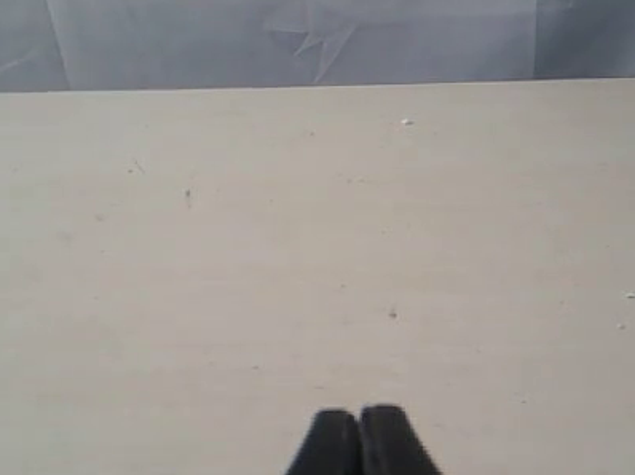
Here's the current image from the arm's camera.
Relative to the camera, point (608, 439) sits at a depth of 335 millimetres.
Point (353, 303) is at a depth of 422 millimetres.
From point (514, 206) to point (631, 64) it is 396 millimetres.
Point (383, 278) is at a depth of 440 millimetres.
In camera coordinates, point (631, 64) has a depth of 804 millimetres.
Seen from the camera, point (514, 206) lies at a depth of 499 millimetres.
